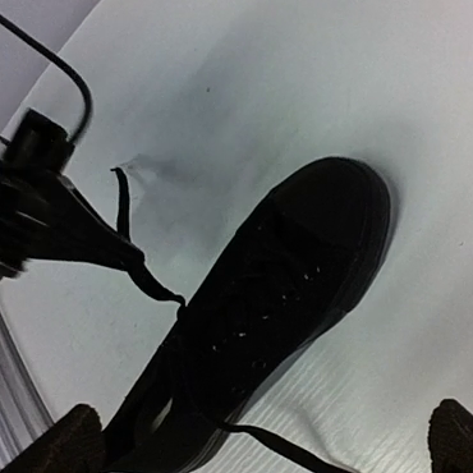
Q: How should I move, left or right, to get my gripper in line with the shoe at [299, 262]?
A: It's right for the shoe at [299, 262].
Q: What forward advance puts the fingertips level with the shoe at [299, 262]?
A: Around 14.1 cm to go.
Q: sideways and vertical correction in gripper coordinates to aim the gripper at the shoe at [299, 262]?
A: Move the gripper 1.6 cm to the right and 4.8 cm down.
